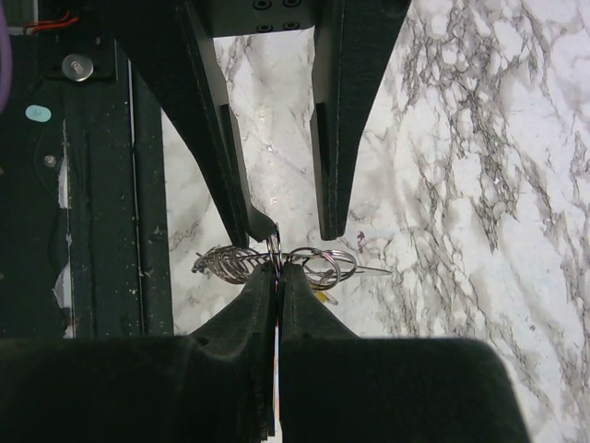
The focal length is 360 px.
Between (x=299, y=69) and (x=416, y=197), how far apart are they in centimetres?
20.4

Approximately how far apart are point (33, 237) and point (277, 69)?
1.016 feet

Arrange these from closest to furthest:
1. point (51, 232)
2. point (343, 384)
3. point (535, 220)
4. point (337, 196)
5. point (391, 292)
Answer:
1. point (343, 384)
2. point (337, 196)
3. point (51, 232)
4. point (391, 292)
5. point (535, 220)

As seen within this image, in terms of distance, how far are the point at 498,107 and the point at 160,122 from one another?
0.420m

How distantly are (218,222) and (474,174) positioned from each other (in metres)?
0.317

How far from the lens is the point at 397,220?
0.422 metres

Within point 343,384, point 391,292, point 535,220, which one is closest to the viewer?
point 343,384

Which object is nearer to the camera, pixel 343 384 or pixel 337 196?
pixel 343 384

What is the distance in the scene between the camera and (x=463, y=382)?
3.0cm

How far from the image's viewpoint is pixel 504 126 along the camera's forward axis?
466 millimetres

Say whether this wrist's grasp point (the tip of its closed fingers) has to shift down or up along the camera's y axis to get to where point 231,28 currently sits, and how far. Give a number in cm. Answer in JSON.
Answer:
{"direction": "up", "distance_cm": 9.0}

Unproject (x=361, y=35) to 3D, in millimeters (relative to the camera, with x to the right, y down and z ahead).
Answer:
(15, -45, 86)

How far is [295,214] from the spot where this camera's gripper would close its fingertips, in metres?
0.252

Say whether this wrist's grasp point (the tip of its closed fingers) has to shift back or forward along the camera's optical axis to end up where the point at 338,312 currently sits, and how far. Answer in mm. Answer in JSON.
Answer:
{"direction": "forward", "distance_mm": 247}

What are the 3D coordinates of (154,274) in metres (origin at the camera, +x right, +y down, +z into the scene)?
(-0.147, 0.052, 0.369)

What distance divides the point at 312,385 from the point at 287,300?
7.0cm

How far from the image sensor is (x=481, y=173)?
17.75 inches

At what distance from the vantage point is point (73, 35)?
1.226 ft

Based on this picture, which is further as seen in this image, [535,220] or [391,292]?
[535,220]

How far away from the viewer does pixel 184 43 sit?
3.27 inches

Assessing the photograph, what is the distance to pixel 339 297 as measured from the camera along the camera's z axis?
398 millimetres

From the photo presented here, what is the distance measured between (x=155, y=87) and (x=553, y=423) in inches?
21.73

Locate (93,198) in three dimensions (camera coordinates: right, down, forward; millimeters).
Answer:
(-207, -26, 364)

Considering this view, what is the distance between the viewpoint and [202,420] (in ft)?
0.138

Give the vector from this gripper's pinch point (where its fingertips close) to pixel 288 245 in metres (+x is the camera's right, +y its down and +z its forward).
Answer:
(-0.005, 0.004, 0.245)

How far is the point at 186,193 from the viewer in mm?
382

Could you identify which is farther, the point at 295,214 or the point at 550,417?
the point at 550,417
